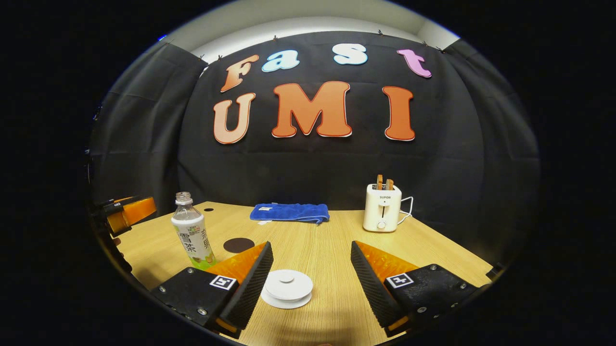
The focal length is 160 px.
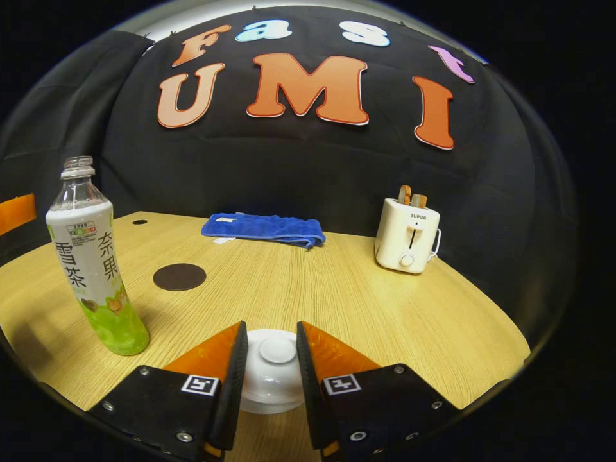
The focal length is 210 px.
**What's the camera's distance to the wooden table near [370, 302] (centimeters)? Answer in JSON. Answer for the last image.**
{"estimate_cm": 28.8}

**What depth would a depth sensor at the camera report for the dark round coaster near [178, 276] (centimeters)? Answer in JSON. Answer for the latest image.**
{"estimate_cm": 27.1}

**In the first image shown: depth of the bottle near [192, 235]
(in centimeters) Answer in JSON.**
{"estimate_cm": 15.9}

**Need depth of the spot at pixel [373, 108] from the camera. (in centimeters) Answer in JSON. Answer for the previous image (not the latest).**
{"estimate_cm": 59.2}

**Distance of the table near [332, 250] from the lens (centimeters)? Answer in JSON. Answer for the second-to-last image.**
{"estimate_cm": 35.3}

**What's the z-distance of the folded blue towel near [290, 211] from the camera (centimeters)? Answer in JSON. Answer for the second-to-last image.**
{"estimate_cm": 60.3}

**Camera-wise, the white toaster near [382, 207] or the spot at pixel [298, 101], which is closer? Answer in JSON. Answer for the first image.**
{"estimate": "white toaster near [382, 207]"}

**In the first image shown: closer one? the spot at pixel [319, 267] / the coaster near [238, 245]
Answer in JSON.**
{"estimate": "spot at pixel [319, 267]"}

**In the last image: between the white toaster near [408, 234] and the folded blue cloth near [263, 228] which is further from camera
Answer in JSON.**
{"estimate": "folded blue cloth"}

